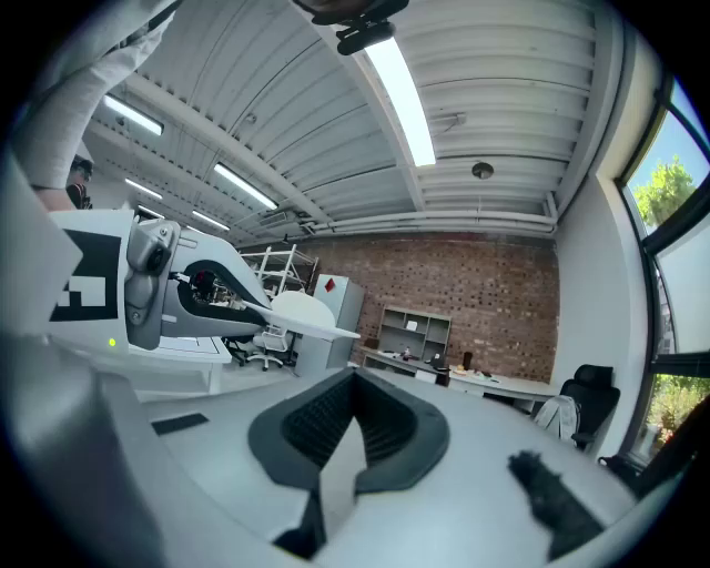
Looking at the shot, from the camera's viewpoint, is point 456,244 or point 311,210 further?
point 311,210

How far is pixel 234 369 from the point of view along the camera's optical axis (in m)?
1.70

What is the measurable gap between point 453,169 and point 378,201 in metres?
1.23

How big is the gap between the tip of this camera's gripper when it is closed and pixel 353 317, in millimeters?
2290

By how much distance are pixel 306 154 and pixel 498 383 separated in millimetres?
3305

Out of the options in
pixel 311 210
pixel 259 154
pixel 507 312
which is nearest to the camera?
pixel 507 312

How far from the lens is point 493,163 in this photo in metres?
1.32

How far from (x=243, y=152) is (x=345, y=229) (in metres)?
2.00

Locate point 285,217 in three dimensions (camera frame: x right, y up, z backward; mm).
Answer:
(-1482, 1325, -3154)

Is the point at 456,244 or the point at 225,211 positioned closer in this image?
the point at 456,244

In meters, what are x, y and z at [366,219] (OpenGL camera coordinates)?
(0.126, 0.987, -2.505)

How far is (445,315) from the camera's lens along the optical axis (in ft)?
6.28

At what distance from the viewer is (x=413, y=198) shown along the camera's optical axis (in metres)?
2.02

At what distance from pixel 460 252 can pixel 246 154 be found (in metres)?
3.25

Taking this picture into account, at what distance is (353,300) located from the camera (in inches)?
89.64

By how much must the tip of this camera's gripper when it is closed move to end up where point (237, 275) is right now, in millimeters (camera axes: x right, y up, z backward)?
(-107, 60, -34)

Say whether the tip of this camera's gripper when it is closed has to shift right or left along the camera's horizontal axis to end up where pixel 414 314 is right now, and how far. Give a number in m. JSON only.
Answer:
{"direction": "right", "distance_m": 0.715}

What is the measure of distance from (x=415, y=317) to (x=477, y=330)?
761 mm

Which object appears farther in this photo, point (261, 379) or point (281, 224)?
point (281, 224)

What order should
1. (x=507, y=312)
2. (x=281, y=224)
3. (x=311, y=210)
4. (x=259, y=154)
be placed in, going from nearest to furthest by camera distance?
(x=507, y=312) → (x=259, y=154) → (x=311, y=210) → (x=281, y=224)

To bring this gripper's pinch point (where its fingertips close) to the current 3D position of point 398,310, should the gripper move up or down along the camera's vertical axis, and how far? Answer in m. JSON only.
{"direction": "down", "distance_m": 0.301}

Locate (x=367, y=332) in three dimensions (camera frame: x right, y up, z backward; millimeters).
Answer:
(134, -714, -2381)

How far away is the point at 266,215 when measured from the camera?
11.726ft

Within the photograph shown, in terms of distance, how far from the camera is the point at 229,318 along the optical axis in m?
0.13

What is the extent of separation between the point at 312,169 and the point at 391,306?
226.8 centimetres

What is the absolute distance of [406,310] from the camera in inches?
83.15

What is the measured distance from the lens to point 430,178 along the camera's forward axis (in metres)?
1.83
